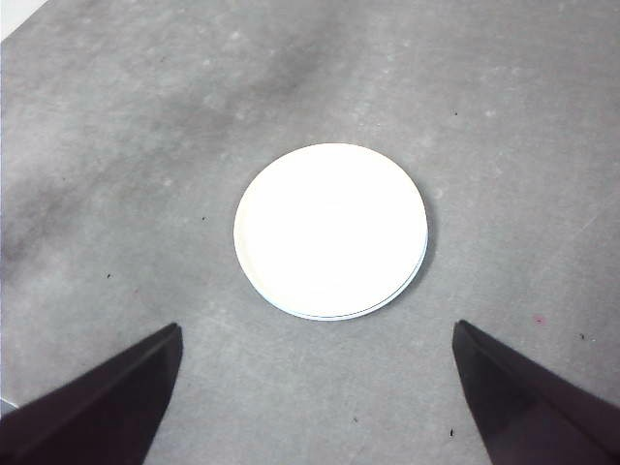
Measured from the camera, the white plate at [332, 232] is 48.4cm away.
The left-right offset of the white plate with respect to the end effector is 1.7cm right.
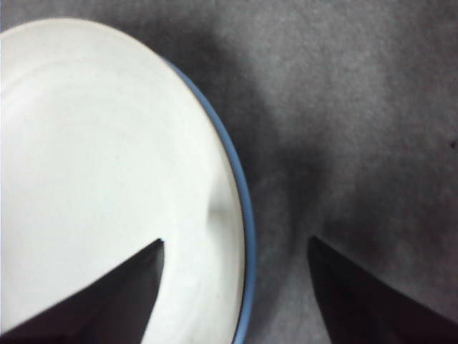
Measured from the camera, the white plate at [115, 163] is 16.7cm away.
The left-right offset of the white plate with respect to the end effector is 6.2cm left.
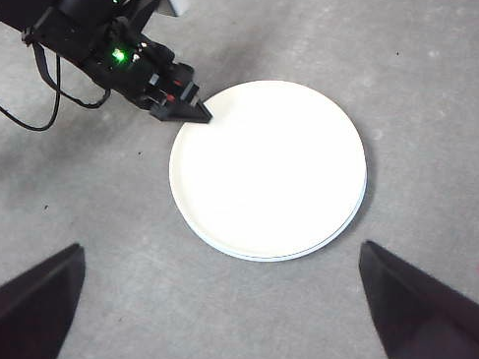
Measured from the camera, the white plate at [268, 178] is 48.0cm away.
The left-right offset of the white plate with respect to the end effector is 4.9cm right.
